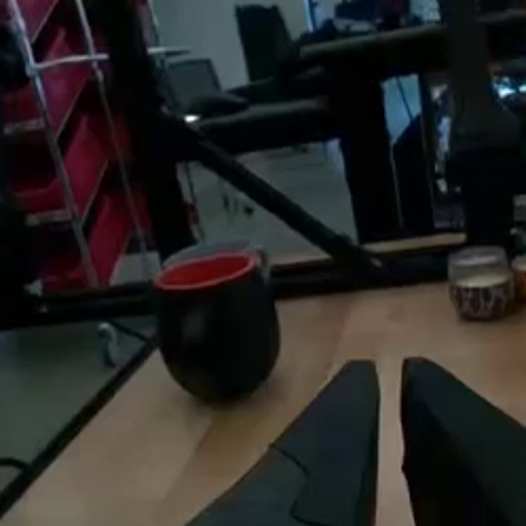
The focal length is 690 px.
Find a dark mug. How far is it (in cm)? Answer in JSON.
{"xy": [216, 303], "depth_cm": 55.6}
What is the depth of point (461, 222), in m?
0.846
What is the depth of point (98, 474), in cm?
51.3
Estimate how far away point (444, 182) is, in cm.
76.2
